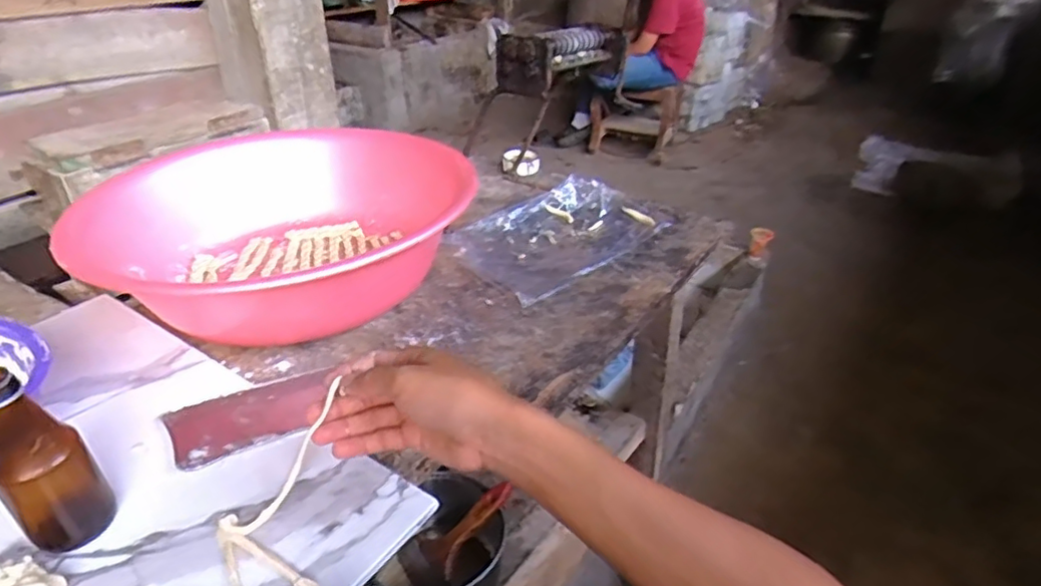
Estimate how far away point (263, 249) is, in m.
0.68
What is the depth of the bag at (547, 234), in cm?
82.4
